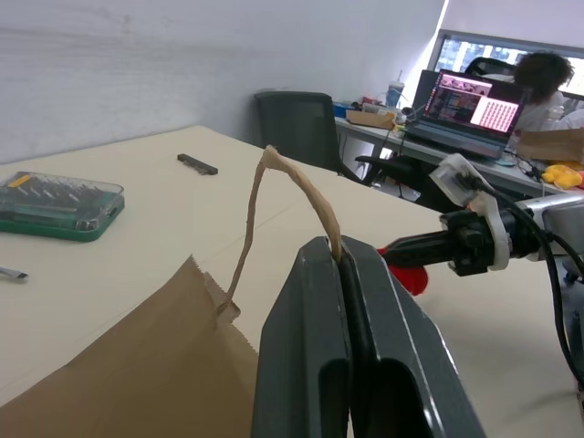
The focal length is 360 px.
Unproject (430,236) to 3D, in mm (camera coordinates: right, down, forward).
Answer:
(136, 15, 351)

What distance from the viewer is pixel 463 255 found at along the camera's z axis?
334 mm

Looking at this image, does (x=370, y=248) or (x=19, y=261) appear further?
(x=19, y=261)

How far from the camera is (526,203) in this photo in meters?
0.33

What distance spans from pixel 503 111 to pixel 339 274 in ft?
5.38

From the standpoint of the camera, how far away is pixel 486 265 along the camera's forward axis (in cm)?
33.0

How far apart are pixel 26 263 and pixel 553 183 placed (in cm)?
144.0

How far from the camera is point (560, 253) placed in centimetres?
31.4

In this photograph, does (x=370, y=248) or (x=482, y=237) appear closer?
(x=370, y=248)

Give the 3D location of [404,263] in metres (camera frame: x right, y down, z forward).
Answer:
(0.111, 0.041, 0.350)

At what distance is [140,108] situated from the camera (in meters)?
0.83

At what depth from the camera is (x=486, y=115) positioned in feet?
4.75

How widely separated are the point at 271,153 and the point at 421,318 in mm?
62

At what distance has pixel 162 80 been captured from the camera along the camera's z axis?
849mm

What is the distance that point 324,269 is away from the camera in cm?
7.4

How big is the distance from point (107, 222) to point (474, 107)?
148.0 centimetres

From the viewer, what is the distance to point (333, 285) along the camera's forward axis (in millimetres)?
69

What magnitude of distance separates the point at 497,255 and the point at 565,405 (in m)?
0.17

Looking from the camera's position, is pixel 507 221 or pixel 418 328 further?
pixel 507 221

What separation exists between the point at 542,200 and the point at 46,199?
57.3 cm

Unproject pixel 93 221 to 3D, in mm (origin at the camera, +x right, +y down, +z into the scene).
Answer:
(-244, 0, 445)
